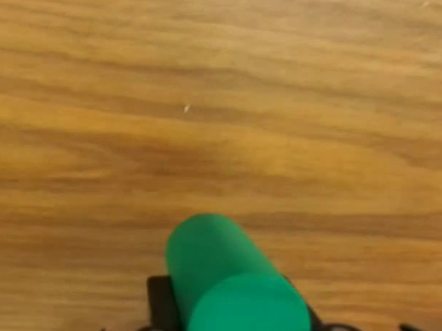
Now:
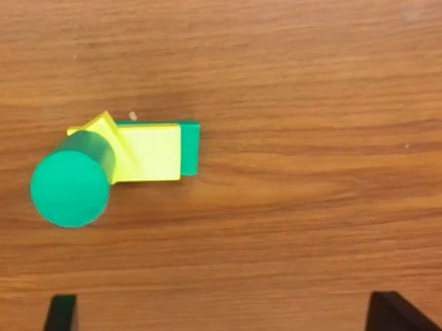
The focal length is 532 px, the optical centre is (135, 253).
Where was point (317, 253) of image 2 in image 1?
[43, 262]
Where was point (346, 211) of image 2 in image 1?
[90, 202]
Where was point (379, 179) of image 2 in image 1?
[142, 156]
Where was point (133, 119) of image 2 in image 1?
out of view
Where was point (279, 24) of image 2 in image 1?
out of view
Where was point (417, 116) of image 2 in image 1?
[205, 59]
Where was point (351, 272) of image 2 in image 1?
[96, 299]
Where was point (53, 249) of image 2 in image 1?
out of view
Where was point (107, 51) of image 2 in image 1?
out of view
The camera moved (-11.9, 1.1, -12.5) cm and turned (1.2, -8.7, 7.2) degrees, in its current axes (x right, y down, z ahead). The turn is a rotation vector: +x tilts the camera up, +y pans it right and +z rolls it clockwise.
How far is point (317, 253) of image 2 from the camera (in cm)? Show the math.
Match in image 1: (43, 262)
Lens distortion: small
Corrected for the turn = (43, 262) rotated by (-1.2, 8.7, -7.2) degrees = (127, 279)
Disparity in x = 127 - 317 = -190 px
Pixels from centre = 127 - 135 = -8 px
Depth = (focal length * move right - pixels from centre * move ahead) / disparity = (532 * (-11.9) - (-8) * (-12.5)) / (-190) = (-6330.8 - 100) / (-190) = -6430.8 / (-190) = 33.8 cm
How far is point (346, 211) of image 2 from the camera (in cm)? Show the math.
Match in image 1: (90, 202)
Lens distortion: small
Corrected for the turn = (90, 202) rotated by (-1.2, 8.7, -7.2) degrees = (165, 214)
Disparity in x = 165 - 346 = -181 px
Pixels from centre = 165 - 135 = 30 px
Depth = (focal length * move right - pixels from centre * move ahead) / disparity = (532 * (-11.9) - 30 * (-12.5)) / (-181) = (-6330.8 - (-375)) / (-181) = -5955.8 / (-181) = 32.9 cm
